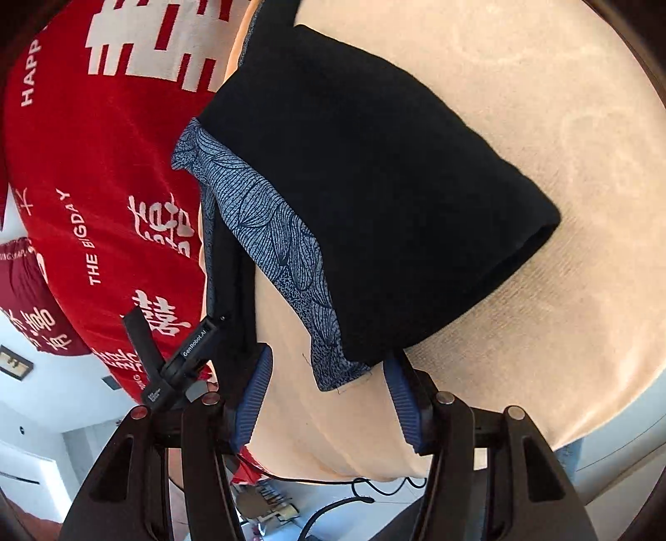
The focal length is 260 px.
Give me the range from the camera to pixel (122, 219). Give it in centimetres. approximately 35.8 centimetres
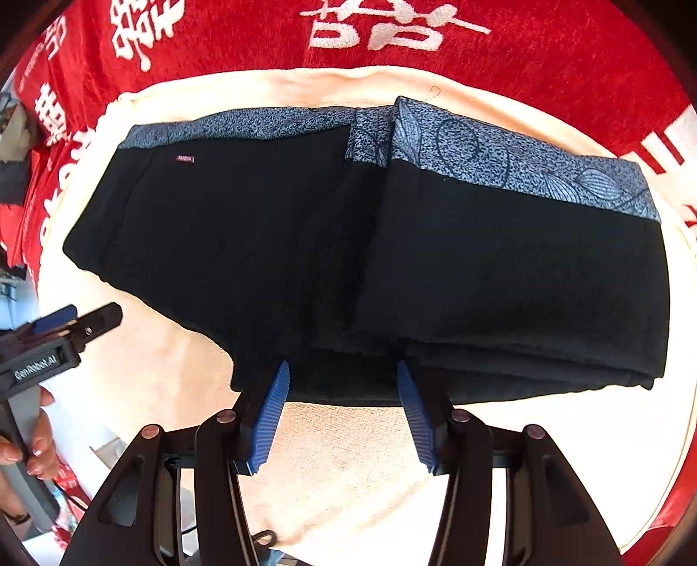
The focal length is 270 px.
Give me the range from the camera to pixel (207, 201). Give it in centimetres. approximately 17.7 centimetres
